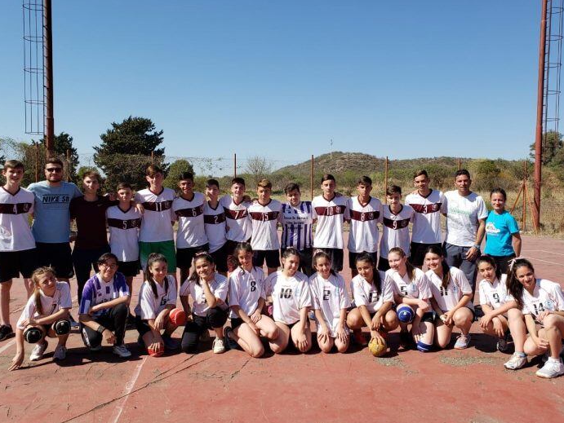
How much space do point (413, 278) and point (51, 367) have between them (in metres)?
3.64

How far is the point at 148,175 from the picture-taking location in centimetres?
555

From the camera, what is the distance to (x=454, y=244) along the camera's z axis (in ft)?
18.3

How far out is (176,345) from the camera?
15.9 ft

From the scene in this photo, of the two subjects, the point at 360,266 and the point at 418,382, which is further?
the point at 360,266

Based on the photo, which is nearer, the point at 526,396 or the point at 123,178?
the point at 526,396

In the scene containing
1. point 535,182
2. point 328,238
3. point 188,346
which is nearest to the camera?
point 188,346

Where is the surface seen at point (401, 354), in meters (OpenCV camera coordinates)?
(1.20, 1.43, 4.62)

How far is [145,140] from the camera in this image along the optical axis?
42.5m

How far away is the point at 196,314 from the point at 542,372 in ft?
10.7

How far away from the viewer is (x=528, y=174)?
33.9 m

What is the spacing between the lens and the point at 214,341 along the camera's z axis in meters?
4.93

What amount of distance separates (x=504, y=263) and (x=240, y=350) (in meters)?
3.17

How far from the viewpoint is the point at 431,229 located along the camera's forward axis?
5631mm

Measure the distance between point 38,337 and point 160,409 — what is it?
1.63 meters

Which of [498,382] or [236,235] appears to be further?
[236,235]

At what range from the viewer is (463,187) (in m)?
5.55

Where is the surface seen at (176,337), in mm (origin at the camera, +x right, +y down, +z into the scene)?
(-1158, 1394, 5172)

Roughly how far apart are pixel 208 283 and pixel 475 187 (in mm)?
27282

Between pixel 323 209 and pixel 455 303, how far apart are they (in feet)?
6.18

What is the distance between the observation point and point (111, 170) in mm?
27732

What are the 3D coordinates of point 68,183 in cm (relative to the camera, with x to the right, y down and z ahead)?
(-246, -32, 547)

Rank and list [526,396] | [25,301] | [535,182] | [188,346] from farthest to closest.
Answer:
[535,182], [25,301], [188,346], [526,396]
